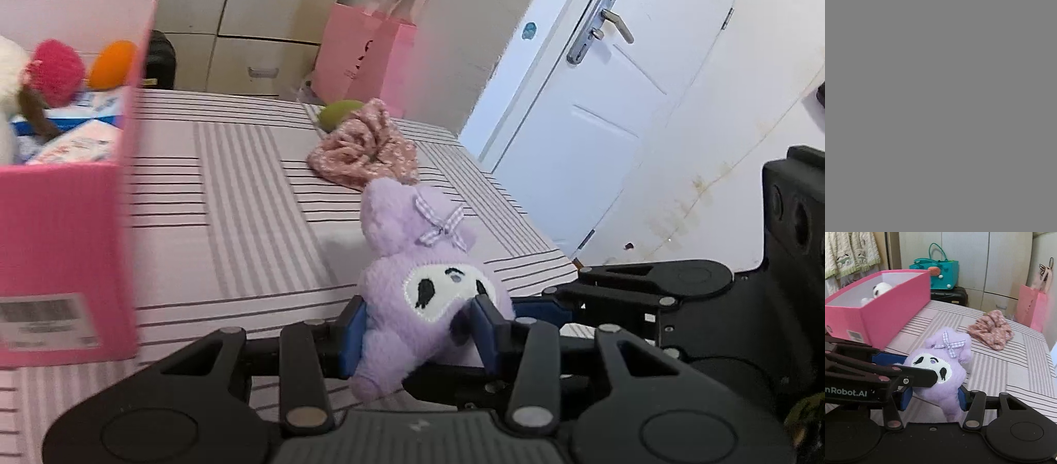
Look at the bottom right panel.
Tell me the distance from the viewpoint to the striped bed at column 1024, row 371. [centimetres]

23.6 centimetres

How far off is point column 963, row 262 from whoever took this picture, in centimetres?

86.4 centimetres

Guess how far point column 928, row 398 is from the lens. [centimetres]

13.7 centimetres

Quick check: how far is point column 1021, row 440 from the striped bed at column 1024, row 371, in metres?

0.244 metres

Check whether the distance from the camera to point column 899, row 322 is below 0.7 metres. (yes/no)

Yes

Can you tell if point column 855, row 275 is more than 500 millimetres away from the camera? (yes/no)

Yes

